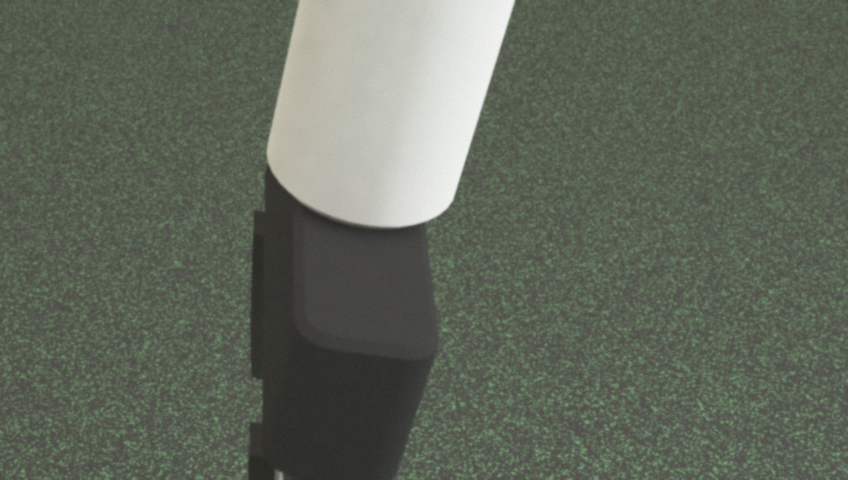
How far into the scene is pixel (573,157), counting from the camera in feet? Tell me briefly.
Somewhere near 5.6 ft.
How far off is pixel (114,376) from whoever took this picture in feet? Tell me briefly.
Around 4.1 ft.
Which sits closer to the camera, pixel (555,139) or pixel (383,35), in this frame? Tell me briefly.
That would be pixel (383,35).
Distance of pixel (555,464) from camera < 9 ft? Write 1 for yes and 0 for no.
1
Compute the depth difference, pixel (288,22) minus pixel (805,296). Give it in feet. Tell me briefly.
About 2.7 ft further away.
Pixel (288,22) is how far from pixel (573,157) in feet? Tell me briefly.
Close to 2.1 ft.
